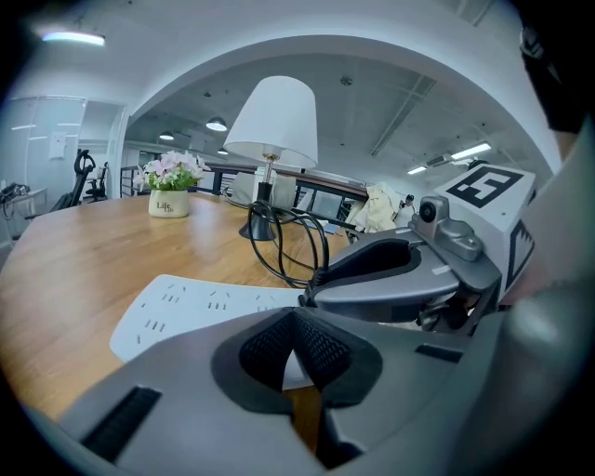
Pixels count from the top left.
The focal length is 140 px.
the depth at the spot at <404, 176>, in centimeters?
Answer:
about 423.8 cm
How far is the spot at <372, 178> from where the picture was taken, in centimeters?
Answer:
about 464.9 cm
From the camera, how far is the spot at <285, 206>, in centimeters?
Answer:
about 64.6 cm
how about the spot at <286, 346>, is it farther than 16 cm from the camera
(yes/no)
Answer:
no
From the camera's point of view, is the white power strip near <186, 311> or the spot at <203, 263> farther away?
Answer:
the spot at <203, 263>
